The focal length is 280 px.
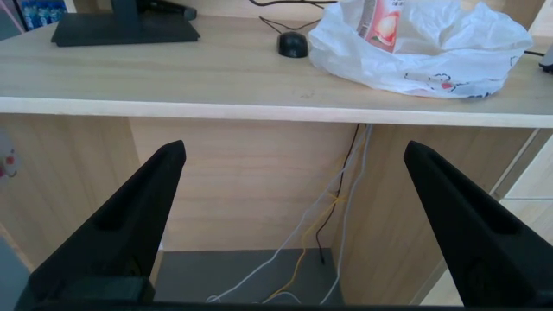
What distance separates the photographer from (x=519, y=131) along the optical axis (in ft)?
1.398

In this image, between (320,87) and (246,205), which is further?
(246,205)

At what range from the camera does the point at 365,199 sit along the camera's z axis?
0.926 m

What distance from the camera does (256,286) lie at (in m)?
1.137

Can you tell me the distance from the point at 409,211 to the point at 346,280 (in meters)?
0.518

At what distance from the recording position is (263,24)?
639 mm

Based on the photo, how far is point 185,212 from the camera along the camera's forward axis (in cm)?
110.9

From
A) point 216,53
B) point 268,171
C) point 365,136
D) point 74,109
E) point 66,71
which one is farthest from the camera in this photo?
point 268,171

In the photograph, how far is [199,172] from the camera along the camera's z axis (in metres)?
0.981

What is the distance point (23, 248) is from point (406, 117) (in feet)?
2.198

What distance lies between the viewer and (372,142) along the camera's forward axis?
0.869m

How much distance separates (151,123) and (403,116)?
0.734 meters

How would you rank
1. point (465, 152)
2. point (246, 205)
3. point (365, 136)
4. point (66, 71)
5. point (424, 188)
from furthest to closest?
point (246, 205) → point (365, 136) → point (465, 152) → point (66, 71) → point (424, 188)

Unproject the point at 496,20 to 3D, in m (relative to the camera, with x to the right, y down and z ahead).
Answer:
(0.356, -0.230, 0.446)

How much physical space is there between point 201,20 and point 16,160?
441 millimetres

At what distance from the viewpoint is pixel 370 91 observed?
0.390m

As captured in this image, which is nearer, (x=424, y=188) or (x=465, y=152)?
(x=424, y=188)

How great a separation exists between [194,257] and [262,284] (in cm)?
31.2

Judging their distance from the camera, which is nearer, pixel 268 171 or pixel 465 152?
pixel 465 152

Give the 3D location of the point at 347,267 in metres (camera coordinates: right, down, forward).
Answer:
(0.278, 0.401, 1.080)

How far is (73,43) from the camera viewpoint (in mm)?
455

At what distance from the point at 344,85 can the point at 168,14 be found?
1.396 feet

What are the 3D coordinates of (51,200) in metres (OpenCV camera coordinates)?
(-0.447, 0.075, 0.559)
